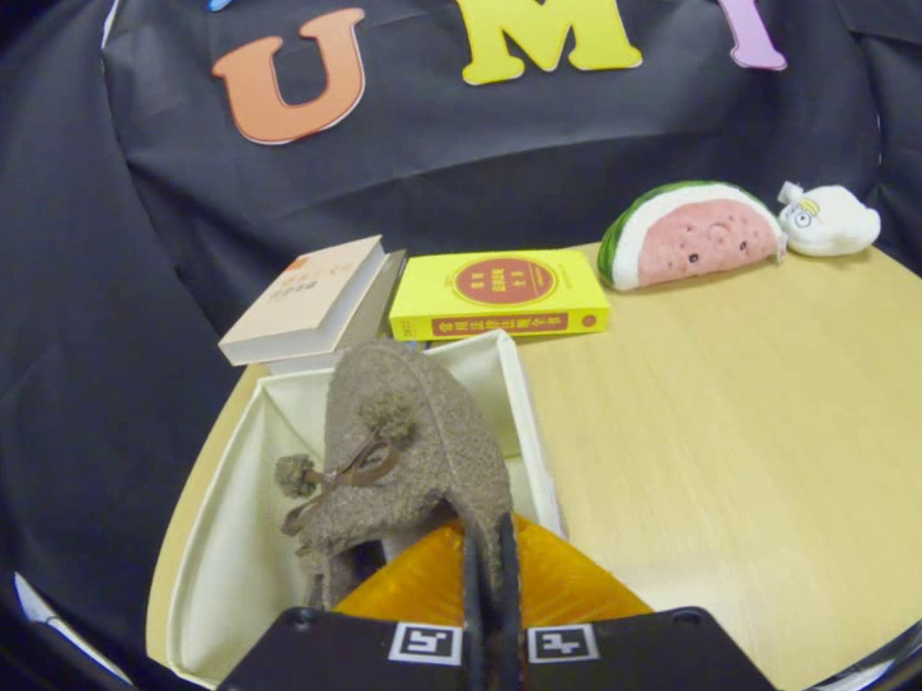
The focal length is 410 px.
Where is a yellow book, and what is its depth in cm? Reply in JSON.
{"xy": [499, 292], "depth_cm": 50.8}
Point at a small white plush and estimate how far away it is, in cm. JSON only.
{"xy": [828, 219], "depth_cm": 49.4}
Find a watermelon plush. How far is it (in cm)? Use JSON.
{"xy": [693, 236], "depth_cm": 50.3}
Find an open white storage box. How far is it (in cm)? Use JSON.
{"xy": [228, 535], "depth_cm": 17.1}
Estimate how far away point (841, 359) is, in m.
0.372
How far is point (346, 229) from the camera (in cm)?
77.3
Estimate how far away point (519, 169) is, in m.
0.731
